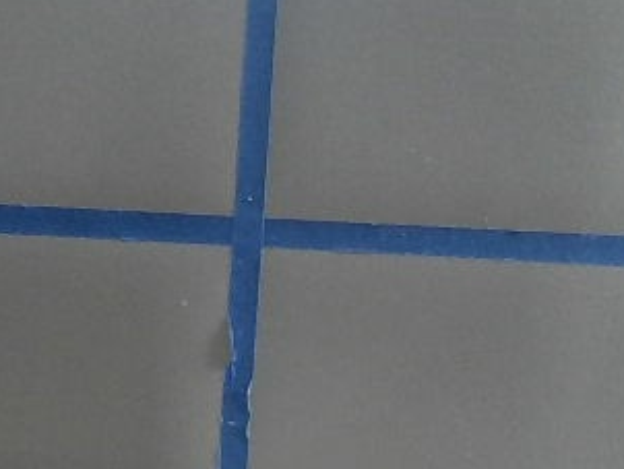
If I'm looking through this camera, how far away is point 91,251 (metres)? roughly 0.325 metres
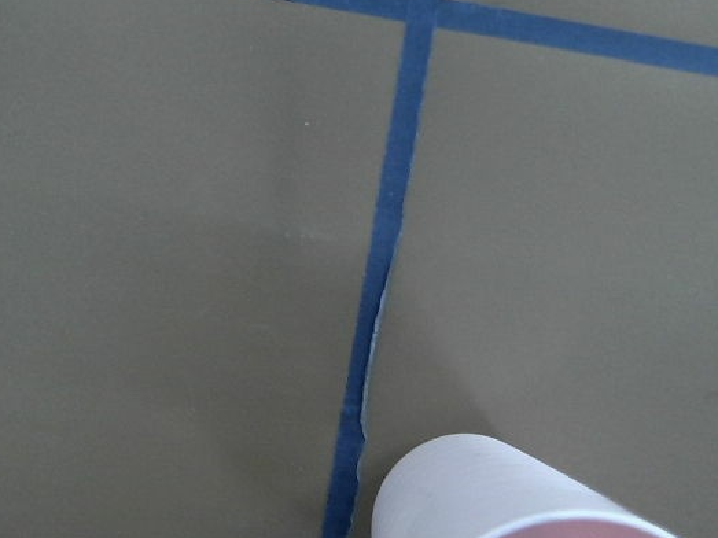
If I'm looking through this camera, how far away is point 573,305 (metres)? roughly 0.220 metres
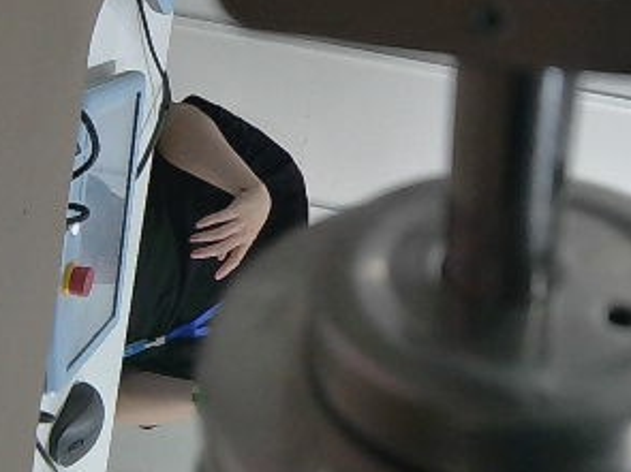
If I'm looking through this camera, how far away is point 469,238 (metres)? roughly 0.135 metres
